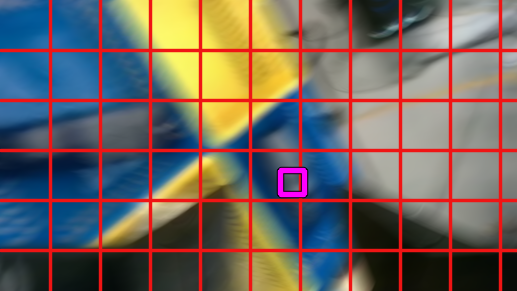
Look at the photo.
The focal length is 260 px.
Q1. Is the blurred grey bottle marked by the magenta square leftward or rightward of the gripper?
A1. Right

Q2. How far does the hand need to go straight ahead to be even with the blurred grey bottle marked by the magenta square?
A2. 0.116 m

